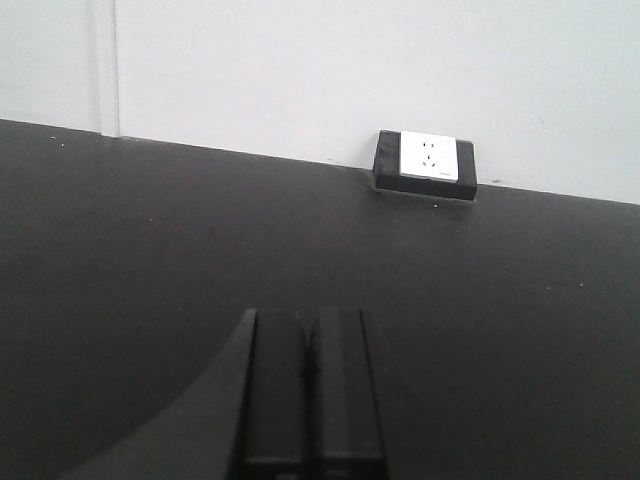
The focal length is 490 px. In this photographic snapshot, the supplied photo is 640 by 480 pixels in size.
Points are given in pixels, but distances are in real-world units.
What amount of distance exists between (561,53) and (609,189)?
238mm

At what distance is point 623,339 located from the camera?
0.443 m

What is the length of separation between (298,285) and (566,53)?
54.7cm

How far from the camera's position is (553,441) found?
0.326 metres

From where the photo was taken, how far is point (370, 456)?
72 mm

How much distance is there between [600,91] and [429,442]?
2.661 feet

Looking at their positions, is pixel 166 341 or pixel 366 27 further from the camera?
pixel 366 27

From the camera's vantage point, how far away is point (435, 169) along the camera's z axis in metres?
0.725

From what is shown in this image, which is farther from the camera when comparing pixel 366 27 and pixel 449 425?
pixel 366 27

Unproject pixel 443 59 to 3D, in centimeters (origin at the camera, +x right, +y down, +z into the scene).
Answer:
(19.8, -23.1, 72.9)

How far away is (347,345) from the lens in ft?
0.329

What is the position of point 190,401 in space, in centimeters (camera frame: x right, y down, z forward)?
(-1.9, 3.0, 8.2)

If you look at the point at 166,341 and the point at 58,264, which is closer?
the point at 166,341

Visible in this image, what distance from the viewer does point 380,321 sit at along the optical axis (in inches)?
16.69

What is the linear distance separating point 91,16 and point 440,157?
21.73 inches

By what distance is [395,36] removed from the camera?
719 mm

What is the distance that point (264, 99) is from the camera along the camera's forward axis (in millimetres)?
767

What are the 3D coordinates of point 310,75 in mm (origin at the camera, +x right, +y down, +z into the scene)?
(4, -213, 748)

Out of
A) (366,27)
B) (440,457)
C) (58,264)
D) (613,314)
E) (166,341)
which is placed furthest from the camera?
(366,27)

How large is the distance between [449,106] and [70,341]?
0.611 m

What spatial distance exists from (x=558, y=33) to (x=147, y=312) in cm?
66.3

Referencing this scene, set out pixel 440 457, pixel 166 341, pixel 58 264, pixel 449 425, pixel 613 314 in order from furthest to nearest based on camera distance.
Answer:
pixel 613 314 > pixel 58 264 > pixel 166 341 > pixel 449 425 > pixel 440 457

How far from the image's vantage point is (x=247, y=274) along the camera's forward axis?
467mm
